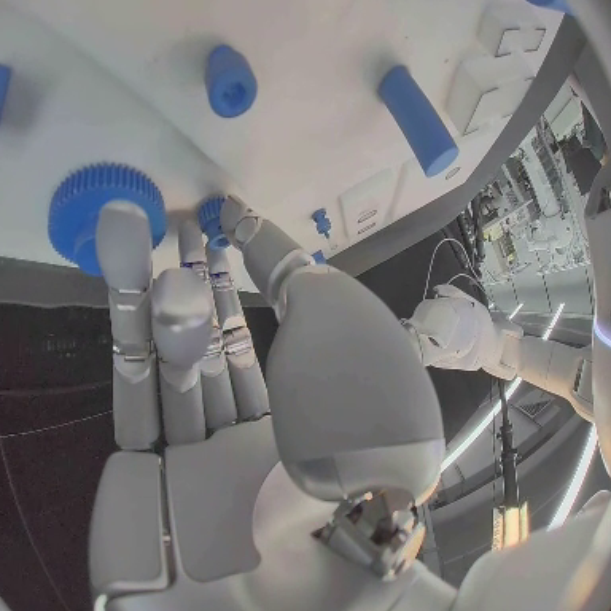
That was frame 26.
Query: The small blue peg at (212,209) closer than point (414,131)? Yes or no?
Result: No
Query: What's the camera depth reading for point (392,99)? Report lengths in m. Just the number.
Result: 0.071
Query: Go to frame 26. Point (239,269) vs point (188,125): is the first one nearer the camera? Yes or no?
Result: No
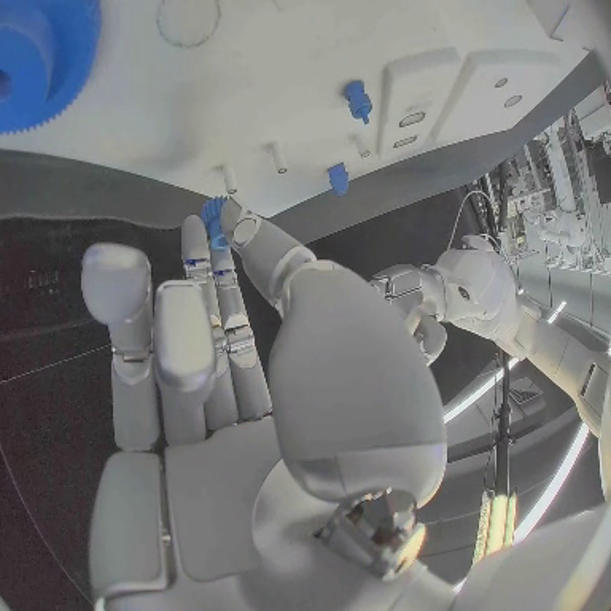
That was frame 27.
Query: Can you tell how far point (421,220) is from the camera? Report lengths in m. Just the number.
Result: 0.633
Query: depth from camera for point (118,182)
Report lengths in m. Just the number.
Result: 0.103
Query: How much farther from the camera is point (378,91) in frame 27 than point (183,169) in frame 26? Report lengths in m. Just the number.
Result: 0.033
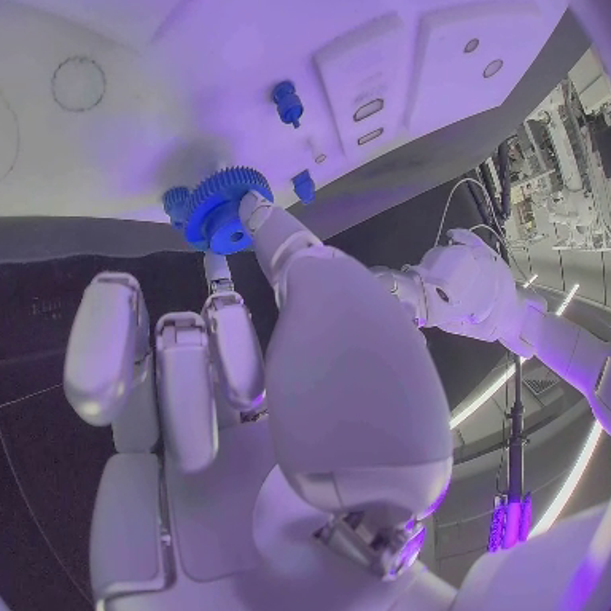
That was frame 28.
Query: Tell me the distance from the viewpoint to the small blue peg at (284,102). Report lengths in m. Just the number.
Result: 0.096
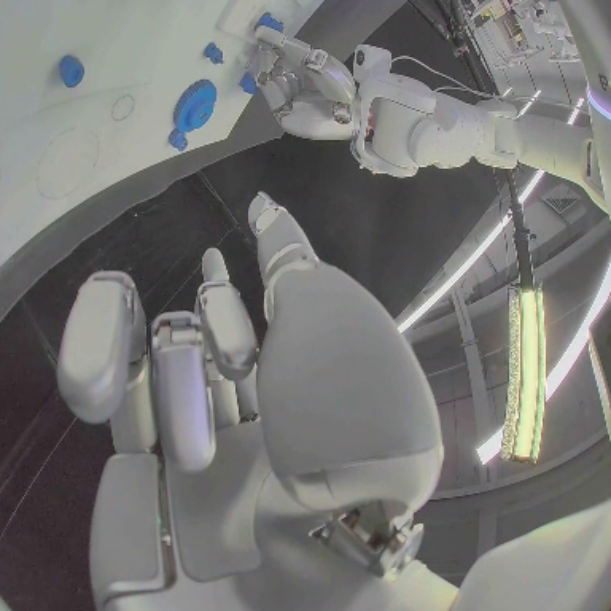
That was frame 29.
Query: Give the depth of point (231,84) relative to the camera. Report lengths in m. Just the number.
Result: 0.228
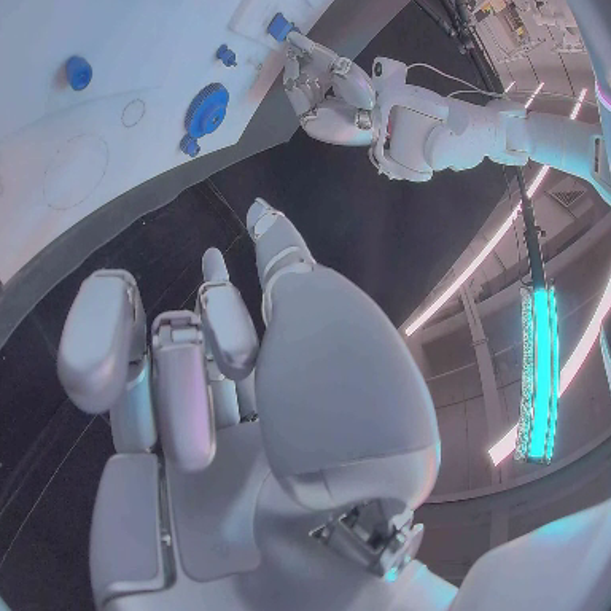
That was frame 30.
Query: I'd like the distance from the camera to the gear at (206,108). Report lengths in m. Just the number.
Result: 0.178
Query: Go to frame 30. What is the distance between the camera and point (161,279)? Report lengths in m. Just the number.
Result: 0.689
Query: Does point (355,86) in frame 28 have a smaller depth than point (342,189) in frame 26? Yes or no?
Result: Yes
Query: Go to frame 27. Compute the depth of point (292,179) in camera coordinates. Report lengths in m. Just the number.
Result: 0.217
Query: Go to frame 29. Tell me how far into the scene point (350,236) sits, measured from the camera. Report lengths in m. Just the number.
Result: 1.075
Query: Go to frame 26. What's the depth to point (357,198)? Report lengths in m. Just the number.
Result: 0.180
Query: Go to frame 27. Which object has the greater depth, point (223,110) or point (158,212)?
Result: point (158,212)
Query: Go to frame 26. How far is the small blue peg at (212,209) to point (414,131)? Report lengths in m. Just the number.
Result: 0.106
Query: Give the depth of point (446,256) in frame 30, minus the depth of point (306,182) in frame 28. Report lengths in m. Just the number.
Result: 0.931
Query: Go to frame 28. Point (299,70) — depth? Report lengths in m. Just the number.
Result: 0.090
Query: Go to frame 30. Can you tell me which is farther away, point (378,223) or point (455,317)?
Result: point (455,317)
